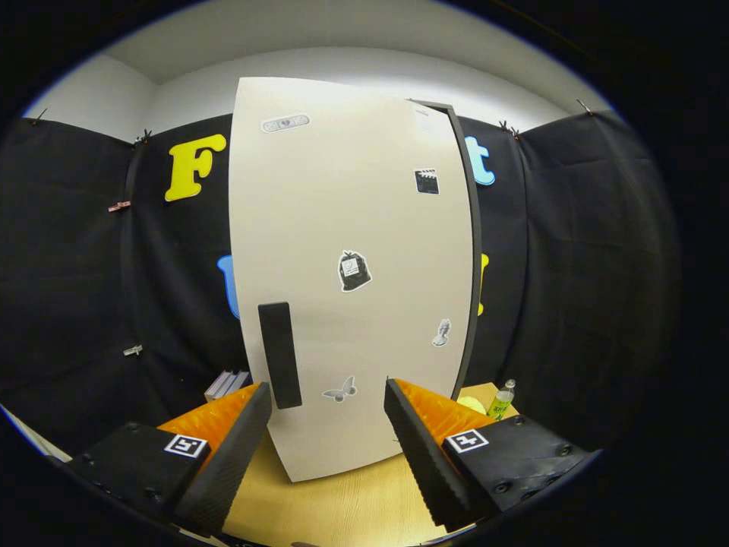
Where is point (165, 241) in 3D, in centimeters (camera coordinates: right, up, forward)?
(-70.3, 14.2, 67.7)

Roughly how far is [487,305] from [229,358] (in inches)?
39.86

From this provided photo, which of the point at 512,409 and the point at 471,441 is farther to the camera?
the point at 512,409

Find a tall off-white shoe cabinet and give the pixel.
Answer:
(357, 228)

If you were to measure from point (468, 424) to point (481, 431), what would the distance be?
0.052 feet

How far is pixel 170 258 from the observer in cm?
68.6

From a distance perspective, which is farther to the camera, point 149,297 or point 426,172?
point 149,297

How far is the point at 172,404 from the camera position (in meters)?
0.67

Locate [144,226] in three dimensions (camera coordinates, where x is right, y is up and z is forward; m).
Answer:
(-0.810, 0.223, 0.648)

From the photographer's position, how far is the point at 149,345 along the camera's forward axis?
66.7 cm

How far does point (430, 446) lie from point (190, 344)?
960mm

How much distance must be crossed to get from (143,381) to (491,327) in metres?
1.46

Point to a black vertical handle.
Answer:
(279,355)

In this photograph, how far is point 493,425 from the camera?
71 mm

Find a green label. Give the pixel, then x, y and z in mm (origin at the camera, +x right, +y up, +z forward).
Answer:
(499,405), at (380, -387, 502)

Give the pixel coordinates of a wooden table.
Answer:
[334,509]

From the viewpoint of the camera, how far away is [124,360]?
551mm

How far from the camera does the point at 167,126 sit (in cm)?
61.3

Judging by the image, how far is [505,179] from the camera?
2.767ft

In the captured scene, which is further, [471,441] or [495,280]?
[495,280]

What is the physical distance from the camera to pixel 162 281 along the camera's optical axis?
684 millimetres
